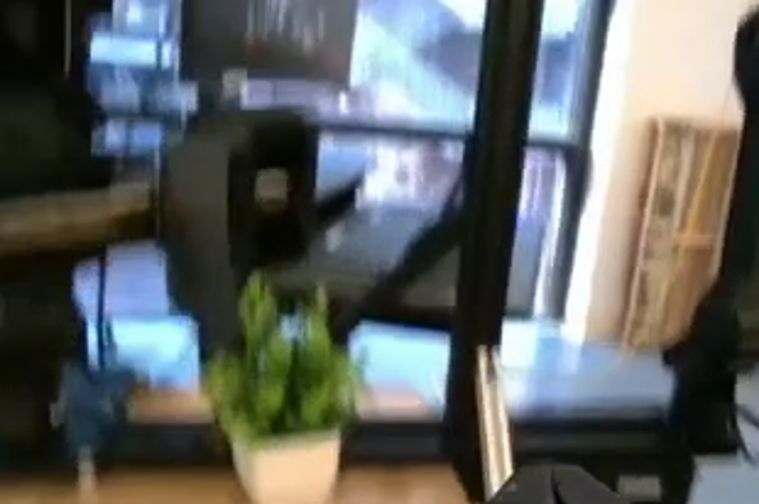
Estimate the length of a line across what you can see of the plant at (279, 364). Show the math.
Actual span ~ 10.9 cm
Opposite edges: (269, 290), (290, 435)
Apparent span = sqrt((290 - 269)**2 + (435 - 290)**2) = 147 px
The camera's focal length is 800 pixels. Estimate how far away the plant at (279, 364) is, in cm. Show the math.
Distance = focal length * actual span / apparent span = 800 * 10.9 / 147 = 59.3 cm
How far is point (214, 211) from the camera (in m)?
0.238
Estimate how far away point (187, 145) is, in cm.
23.8
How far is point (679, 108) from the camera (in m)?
3.465
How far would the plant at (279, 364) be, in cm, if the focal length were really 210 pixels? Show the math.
Distance = focal length * actual span / apparent span = 210 * 10.9 / 147 = 15.6 cm
